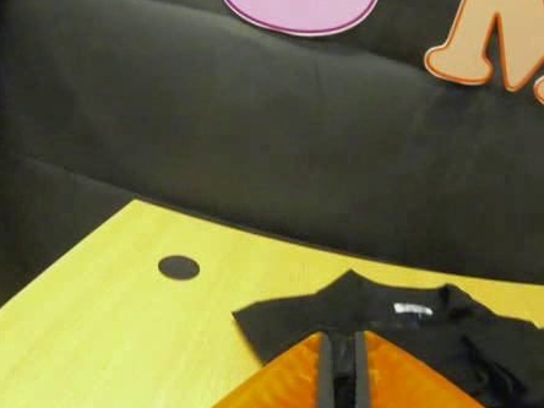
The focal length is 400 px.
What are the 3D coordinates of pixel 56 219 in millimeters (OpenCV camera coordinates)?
(-416, 50, 668)

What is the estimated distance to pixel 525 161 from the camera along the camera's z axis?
52.1 centimetres

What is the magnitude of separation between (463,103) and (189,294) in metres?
0.472

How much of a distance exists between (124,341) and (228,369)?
0.320ft

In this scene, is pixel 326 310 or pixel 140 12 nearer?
pixel 326 310

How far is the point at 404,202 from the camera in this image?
22.73 inches

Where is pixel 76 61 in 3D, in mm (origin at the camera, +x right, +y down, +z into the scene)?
(-337, -245, 547)

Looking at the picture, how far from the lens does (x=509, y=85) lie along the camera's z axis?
0.472 m

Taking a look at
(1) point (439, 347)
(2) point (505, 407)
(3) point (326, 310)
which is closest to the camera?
(2) point (505, 407)

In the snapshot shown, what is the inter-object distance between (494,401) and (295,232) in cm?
41.3

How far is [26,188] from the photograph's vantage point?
0.652 m

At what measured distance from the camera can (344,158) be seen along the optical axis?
22.03 inches

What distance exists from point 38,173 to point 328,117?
1.773 feet

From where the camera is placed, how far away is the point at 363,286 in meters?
0.465

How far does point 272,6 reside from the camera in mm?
484

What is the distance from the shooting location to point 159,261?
0.445 metres

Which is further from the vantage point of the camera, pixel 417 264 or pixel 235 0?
pixel 417 264

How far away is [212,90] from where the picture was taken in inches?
21.31

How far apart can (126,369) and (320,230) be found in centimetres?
39.8

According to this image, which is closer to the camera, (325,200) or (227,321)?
(227,321)

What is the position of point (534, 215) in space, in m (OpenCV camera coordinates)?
(0.444, 0.037, 0.556)

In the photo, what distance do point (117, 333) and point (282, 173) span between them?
35.7 centimetres

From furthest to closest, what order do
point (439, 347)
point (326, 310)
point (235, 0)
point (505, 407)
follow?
point (235, 0) > point (326, 310) > point (439, 347) > point (505, 407)
